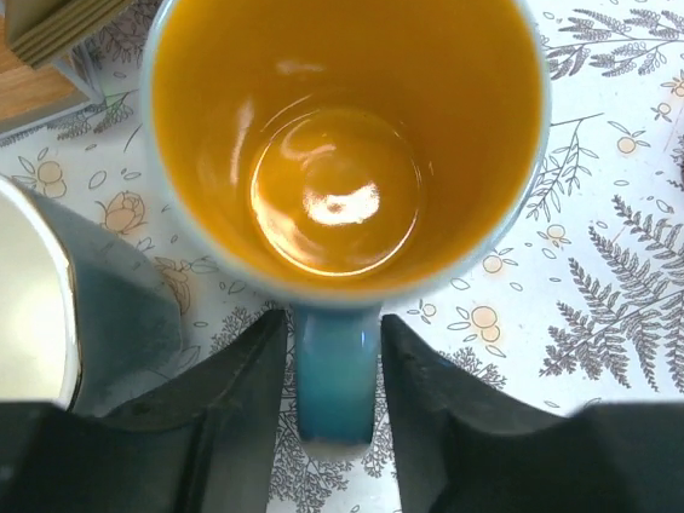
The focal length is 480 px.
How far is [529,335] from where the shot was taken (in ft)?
0.68

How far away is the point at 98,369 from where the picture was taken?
10.0cm

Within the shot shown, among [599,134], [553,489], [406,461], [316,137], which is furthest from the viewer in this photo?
[599,134]

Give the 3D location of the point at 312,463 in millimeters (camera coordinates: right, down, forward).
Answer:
(-12, 87, 196)

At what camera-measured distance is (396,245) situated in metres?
0.16

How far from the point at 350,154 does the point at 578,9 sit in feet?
0.53

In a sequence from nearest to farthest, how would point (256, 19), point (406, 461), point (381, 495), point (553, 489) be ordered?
1. point (553, 489)
2. point (406, 461)
3. point (256, 19)
4. point (381, 495)

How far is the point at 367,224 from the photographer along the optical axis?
0.16 meters

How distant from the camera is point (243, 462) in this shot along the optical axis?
8.6 cm

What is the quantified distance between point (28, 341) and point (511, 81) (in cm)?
12.1

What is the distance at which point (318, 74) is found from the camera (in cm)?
14.6

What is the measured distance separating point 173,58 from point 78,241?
45mm

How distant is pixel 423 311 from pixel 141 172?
139 millimetres

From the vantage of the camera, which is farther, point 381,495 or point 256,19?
point 381,495

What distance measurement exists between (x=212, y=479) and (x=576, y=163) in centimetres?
21.5

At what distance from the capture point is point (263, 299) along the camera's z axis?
0.21 meters

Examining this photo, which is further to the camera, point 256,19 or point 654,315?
point 654,315

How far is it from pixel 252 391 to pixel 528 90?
8.9 centimetres

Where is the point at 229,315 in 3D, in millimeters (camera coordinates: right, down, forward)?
(-48, 25, 203)

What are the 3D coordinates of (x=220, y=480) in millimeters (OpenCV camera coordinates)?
(-18, 34, 70)

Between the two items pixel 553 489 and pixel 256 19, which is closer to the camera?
pixel 553 489

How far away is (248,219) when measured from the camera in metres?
0.15

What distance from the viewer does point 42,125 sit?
21.2cm
